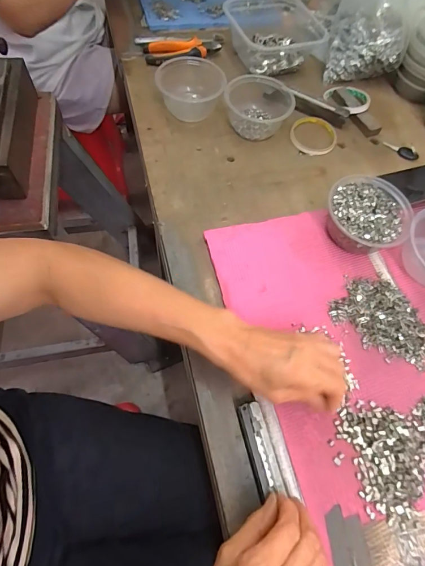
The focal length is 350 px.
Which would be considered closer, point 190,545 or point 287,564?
point 287,564

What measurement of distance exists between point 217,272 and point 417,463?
0.301 meters

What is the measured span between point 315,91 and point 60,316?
0.936 m

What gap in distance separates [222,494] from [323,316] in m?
0.225

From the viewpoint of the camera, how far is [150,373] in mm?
1113

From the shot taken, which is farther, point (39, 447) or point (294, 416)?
point (39, 447)

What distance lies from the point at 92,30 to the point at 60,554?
102.6cm

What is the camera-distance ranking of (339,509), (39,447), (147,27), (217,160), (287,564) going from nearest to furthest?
(287,564) < (339,509) < (39,447) < (217,160) < (147,27)

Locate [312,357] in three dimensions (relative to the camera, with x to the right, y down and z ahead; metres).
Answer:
(0.096, 0.067, 0.343)

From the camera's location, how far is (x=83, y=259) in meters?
0.367

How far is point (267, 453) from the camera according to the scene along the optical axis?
1.231 feet

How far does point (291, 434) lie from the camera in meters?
0.404

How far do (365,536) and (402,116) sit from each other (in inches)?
25.94

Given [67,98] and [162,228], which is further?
[67,98]

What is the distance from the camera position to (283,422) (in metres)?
0.408

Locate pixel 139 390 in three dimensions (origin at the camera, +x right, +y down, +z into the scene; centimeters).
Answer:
(-21.2, 30.6, 110.8)

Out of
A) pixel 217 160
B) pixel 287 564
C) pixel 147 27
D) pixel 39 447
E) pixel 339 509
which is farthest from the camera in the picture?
pixel 147 27

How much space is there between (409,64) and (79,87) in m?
0.734

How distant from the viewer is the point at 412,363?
437 mm

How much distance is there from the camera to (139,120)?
58.2 cm

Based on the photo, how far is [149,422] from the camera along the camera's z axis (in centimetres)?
56.2

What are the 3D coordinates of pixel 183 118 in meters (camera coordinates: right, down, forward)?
(-0.050, -0.296, 0.596)

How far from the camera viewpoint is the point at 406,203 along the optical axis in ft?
1.574
